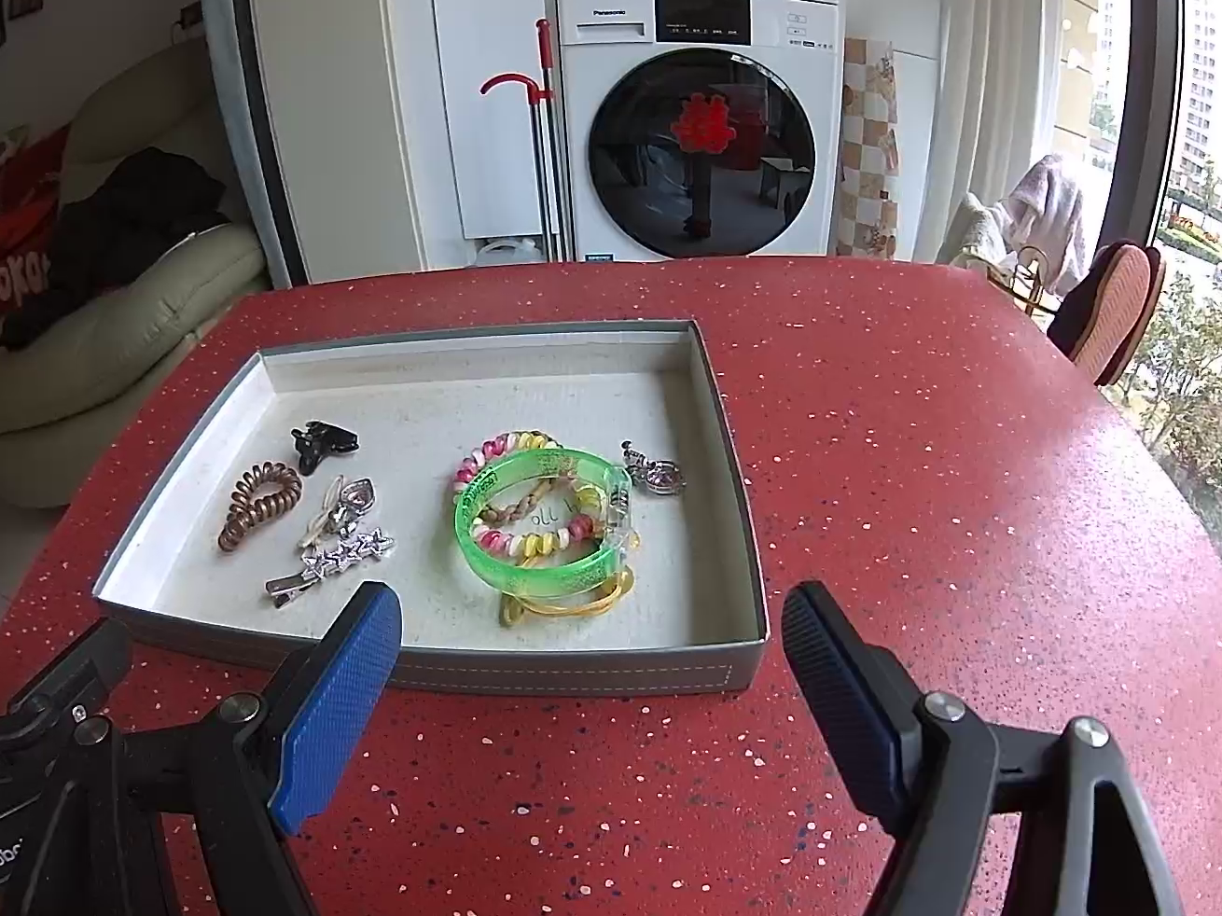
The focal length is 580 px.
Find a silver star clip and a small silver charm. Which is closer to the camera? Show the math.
Silver star clip: at (330, 565), depth ≈ 23.4 cm
Small silver charm: at (654, 470), depth ≈ 27.0 cm
Comparison: 23.4 < 27.0
Closer to the camera: silver star clip
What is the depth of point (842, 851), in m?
0.138
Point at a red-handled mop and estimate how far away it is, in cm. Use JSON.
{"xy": [544, 45], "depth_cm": 82.7}
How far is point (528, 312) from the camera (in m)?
0.425
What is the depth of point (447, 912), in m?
0.132
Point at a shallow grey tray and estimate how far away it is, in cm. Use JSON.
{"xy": [587, 675], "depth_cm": 18.0}
